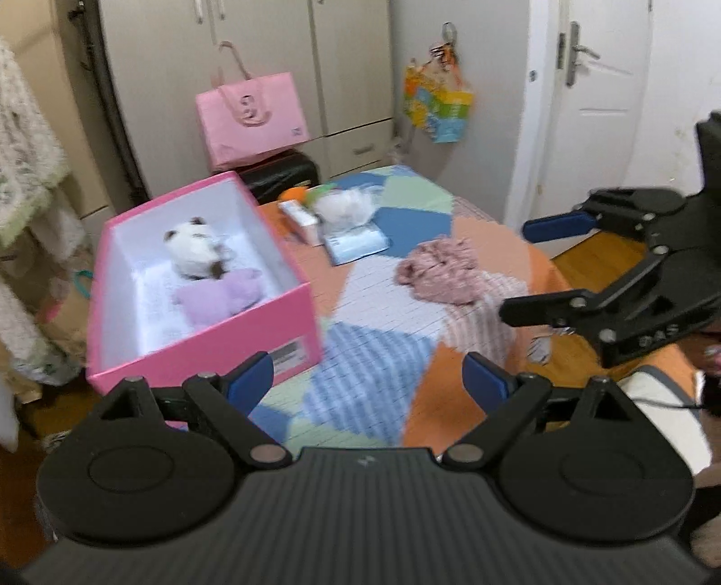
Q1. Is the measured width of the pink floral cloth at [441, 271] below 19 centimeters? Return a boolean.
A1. true

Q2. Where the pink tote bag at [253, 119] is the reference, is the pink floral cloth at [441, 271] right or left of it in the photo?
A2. right

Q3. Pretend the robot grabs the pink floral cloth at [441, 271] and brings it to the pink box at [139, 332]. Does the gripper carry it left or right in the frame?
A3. left

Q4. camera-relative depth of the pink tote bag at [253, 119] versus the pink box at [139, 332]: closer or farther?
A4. farther

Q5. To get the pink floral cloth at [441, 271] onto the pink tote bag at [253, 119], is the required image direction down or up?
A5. up

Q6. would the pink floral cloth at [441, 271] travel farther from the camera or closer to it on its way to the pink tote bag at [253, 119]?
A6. farther

